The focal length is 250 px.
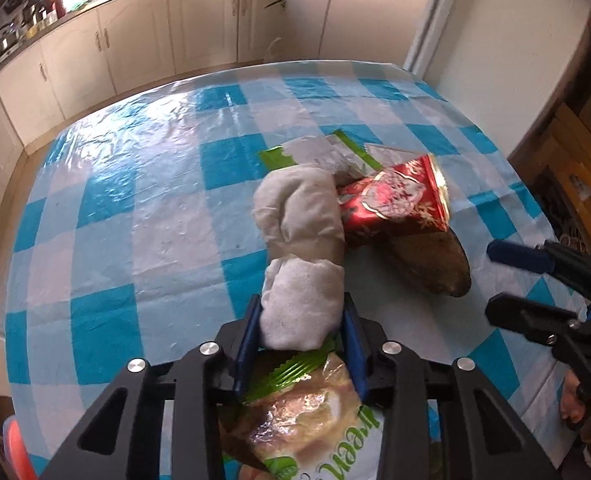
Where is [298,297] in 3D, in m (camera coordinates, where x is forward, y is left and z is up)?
(0.098, -0.001, -0.023)

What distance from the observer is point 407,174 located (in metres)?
0.13

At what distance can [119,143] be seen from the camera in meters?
0.19

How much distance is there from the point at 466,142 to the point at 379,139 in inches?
5.86

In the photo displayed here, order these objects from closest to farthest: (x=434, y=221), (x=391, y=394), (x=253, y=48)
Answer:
(x=391, y=394) → (x=434, y=221) → (x=253, y=48)

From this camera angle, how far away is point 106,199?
0.506ft

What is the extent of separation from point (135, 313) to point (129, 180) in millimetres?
109

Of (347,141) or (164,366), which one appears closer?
(164,366)

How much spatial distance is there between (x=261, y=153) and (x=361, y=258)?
10.4 centimetres

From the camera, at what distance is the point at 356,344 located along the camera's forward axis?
82mm

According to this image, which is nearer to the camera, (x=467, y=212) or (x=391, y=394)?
(x=391, y=394)

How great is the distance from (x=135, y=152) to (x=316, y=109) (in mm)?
183

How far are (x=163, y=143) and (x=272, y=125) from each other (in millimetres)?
101

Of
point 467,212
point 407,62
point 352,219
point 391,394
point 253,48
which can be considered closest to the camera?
point 391,394

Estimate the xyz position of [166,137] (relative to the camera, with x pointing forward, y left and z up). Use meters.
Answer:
(0.194, 0.118, 0.093)

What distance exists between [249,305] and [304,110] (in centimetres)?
20.6

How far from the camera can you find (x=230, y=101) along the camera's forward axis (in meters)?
0.23

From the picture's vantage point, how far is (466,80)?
0.27 meters

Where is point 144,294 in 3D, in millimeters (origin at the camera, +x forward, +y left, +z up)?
(124, 88, -32)

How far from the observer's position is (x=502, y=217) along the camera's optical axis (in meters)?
0.19

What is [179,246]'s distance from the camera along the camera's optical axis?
14.3 cm

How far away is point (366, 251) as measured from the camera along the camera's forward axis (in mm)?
155

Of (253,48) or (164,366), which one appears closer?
(164,366)
